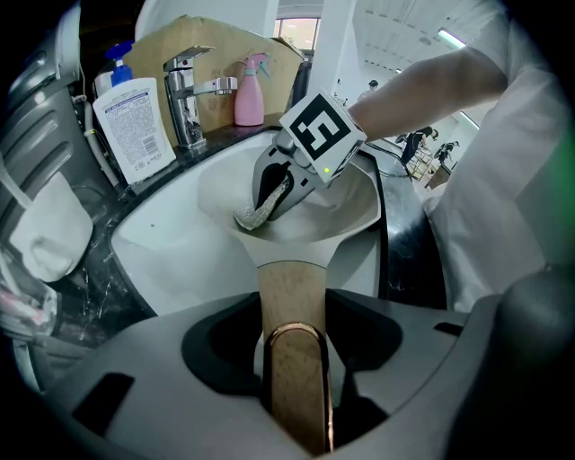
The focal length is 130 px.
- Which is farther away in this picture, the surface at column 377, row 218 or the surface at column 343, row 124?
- The surface at column 377, row 218
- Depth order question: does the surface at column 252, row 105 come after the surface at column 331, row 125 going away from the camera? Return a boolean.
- True
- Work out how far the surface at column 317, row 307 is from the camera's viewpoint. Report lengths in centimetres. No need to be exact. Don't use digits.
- Nine centimetres
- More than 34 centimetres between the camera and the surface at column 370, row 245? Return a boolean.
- False
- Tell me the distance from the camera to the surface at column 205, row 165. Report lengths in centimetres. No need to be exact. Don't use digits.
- Twenty-two centimetres
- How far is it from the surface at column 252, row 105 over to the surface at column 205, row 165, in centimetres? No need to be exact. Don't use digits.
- Twenty-three centimetres
